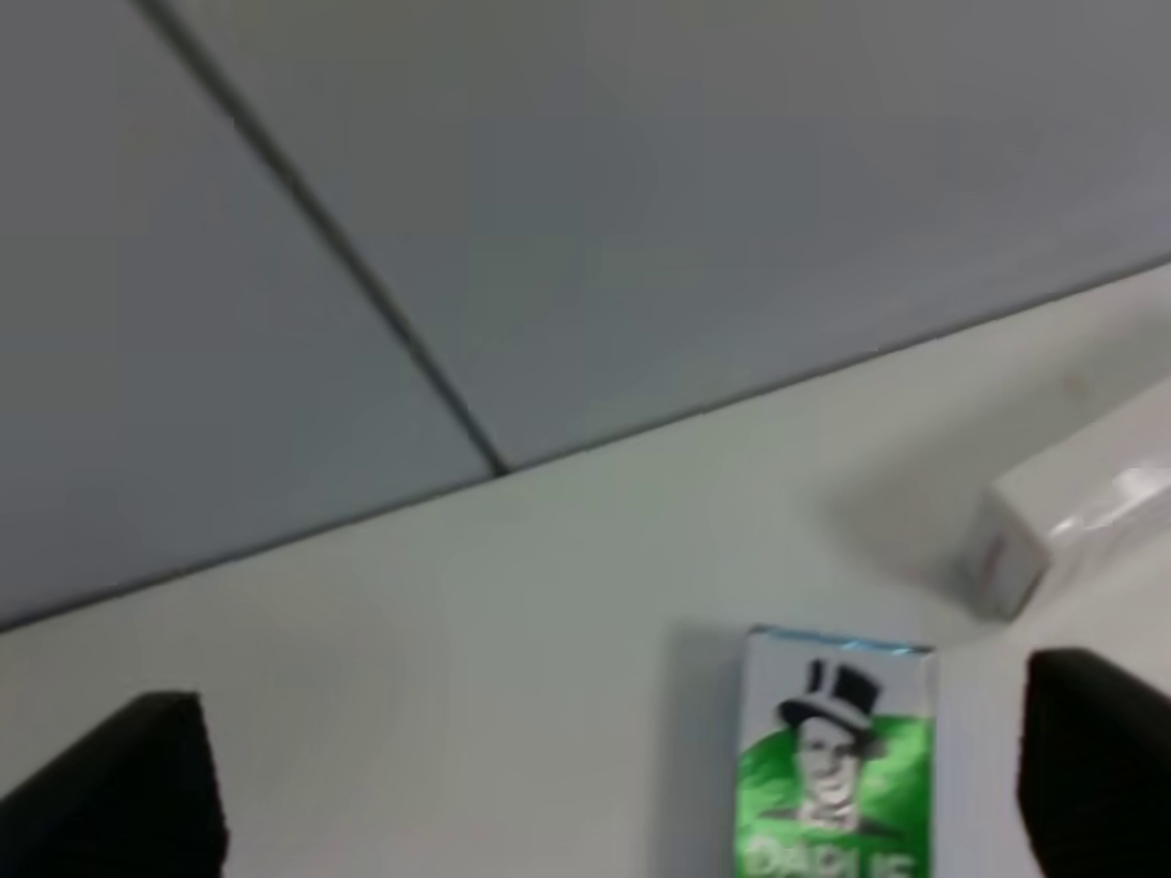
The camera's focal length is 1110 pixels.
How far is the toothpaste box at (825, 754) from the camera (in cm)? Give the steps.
Physical span ≈ 4.8 cm
Edge pixels: (739, 752), (931, 757)
Apparent span = √((931 − 739)² + (757 − 752)²) = 192 px
Distance from the camera = focal length × physical span ÷ apparent span = 1110 × 4.8 ÷ 192 = 27.8 cm
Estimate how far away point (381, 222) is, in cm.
27.8
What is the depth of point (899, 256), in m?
0.38
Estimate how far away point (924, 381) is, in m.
0.38
